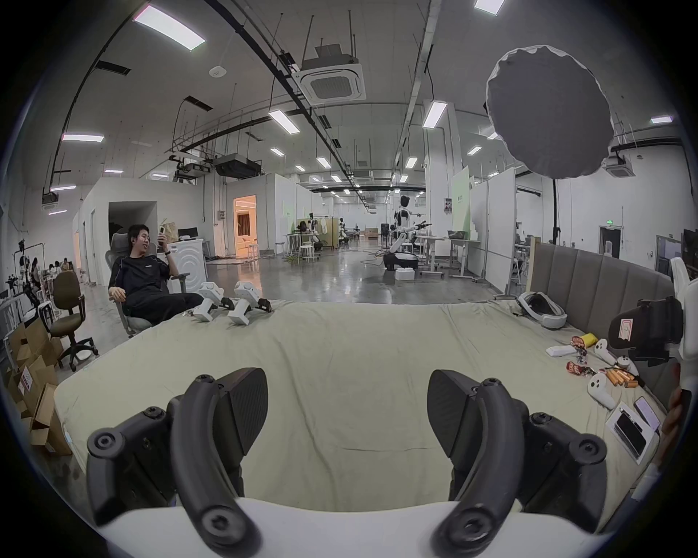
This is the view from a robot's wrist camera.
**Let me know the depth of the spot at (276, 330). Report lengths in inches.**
29.9 inches

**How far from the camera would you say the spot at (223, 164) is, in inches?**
200.9 inches

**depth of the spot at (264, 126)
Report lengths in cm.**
507.5 centimetres

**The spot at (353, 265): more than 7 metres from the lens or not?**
no

